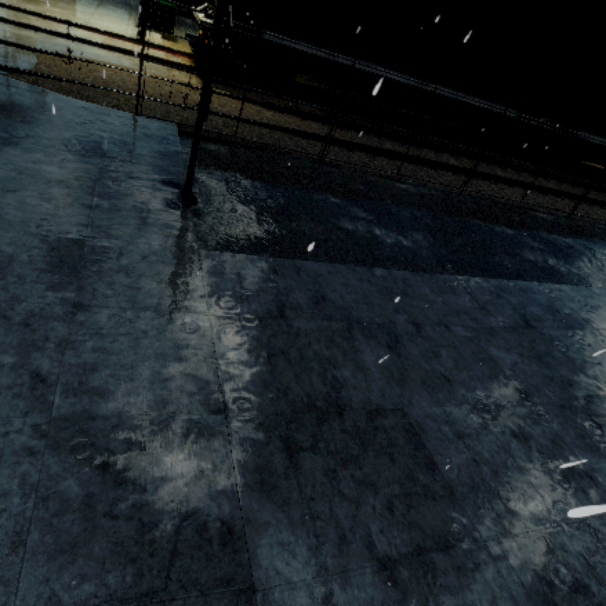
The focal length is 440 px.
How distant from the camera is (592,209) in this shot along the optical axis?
14.8m

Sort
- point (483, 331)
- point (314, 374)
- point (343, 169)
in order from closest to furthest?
point (314, 374), point (483, 331), point (343, 169)

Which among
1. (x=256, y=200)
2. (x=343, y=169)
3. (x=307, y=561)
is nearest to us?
(x=307, y=561)

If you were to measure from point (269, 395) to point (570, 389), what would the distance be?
3880 mm

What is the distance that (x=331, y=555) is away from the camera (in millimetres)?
2927

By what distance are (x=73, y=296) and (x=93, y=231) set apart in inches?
48.6

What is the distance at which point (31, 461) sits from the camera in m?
2.77

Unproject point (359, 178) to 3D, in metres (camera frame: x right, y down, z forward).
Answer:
(1.29, -2.90, 10.25)

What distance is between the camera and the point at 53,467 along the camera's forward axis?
9.16 feet

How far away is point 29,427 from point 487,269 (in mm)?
8284

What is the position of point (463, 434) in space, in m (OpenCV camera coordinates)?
(1.50, 1.23, 4.25)

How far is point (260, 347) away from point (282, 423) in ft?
2.94

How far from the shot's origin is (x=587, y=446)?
4.70 metres

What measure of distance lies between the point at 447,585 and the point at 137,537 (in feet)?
6.74

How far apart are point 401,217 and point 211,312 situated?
5880mm

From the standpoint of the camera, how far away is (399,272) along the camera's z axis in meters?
6.59

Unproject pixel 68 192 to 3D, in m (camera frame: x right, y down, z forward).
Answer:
(-3.00, -1.41, 5.49)

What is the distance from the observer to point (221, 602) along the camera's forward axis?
252cm

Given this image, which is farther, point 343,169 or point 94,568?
point 343,169

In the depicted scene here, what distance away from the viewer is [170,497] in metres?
2.89

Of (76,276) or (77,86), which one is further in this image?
(77,86)

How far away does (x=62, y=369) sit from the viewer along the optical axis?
11.1 feet

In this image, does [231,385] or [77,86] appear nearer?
[231,385]
